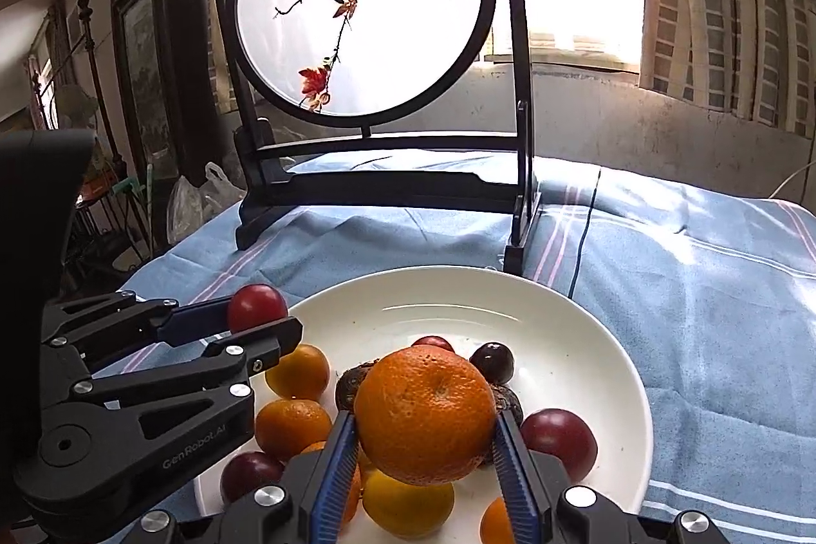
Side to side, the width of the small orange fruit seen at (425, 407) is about 4 cm.
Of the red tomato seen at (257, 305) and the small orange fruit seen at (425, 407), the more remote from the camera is the red tomato.
